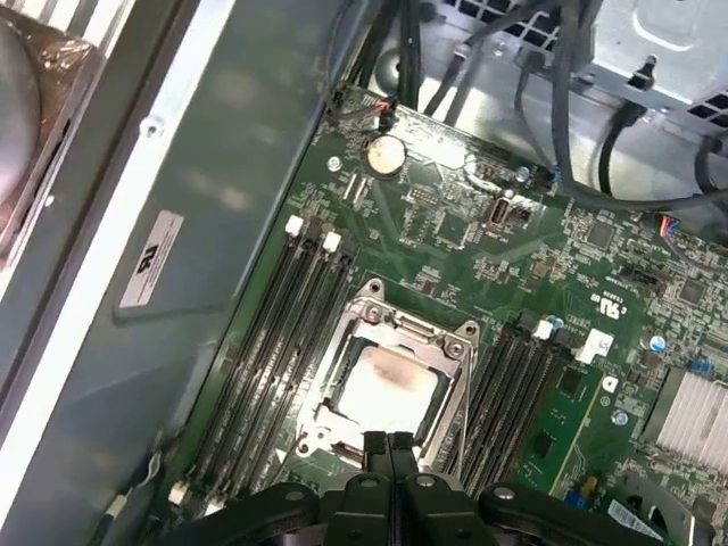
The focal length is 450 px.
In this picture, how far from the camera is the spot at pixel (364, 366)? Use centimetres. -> 23.2 cm
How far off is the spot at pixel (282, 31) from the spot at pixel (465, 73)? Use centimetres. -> 14.4 cm
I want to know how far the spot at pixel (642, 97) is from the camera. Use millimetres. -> 166 mm
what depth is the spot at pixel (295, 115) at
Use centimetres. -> 20.3 cm
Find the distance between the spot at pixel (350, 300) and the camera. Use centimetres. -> 23.5 cm
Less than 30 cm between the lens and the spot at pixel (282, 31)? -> Yes
